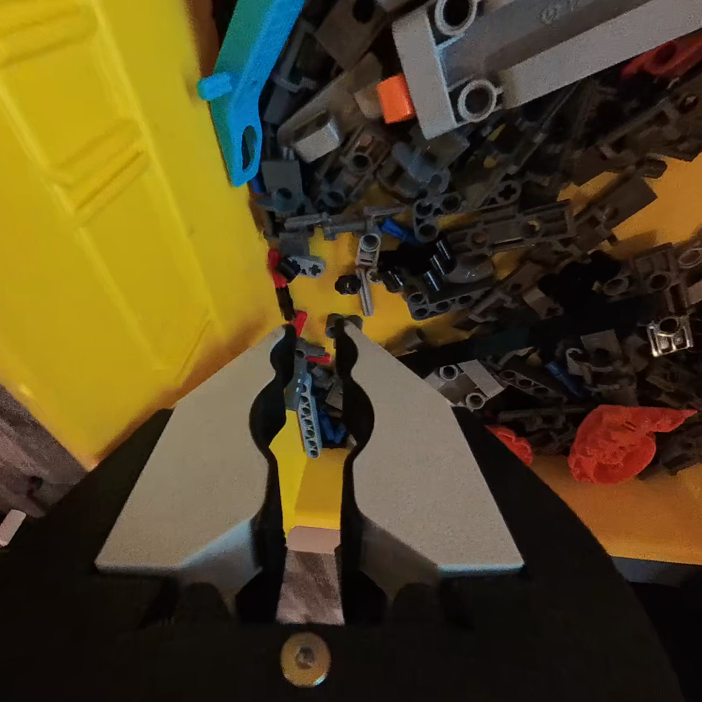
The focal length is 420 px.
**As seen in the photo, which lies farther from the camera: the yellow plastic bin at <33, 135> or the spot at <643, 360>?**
The spot at <643, 360>

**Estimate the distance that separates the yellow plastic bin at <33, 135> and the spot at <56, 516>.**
62 mm

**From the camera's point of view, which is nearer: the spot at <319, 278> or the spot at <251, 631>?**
The spot at <251, 631>

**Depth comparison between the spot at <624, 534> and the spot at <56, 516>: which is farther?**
The spot at <624, 534>

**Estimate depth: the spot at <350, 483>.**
77 mm

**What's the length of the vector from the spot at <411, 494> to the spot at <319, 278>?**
109 mm

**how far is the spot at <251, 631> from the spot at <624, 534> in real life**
206 mm

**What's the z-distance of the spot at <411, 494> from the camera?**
75 mm

